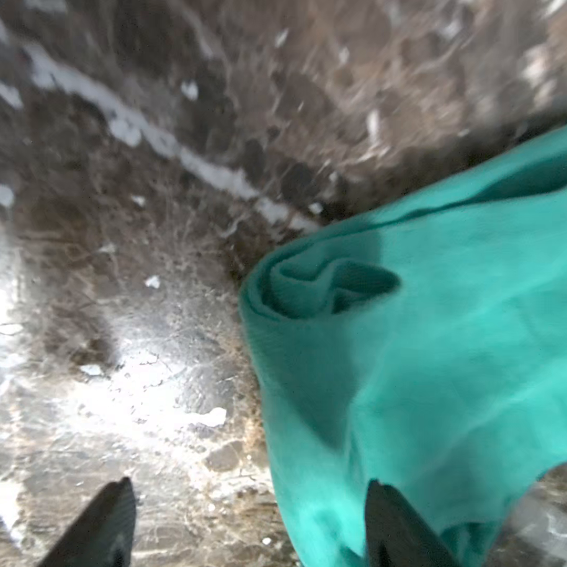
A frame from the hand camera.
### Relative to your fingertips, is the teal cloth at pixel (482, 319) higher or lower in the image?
The teal cloth at pixel (482, 319) is higher in the image.

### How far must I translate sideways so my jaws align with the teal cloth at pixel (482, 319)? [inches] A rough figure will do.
My estimate is 4in to the right.

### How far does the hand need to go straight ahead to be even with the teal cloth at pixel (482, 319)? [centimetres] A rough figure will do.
Estimated 8cm.

